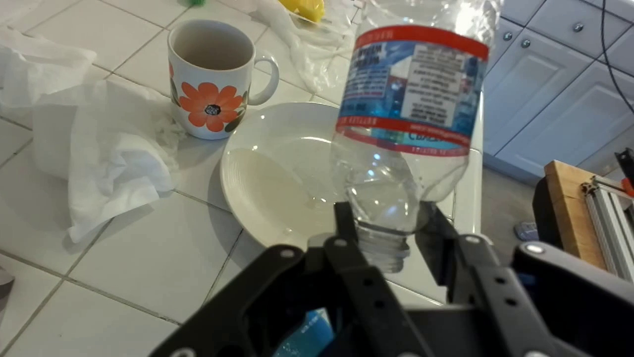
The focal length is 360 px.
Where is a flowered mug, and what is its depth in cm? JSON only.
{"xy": [214, 56], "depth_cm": 38.5}
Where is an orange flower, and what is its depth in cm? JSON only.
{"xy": [210, 105], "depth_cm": 36.1}
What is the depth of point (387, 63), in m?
0.138
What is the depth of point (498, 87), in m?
1.521
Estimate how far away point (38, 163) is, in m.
0.322
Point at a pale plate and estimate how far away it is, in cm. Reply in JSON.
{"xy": [278, 187], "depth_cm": 39.4}
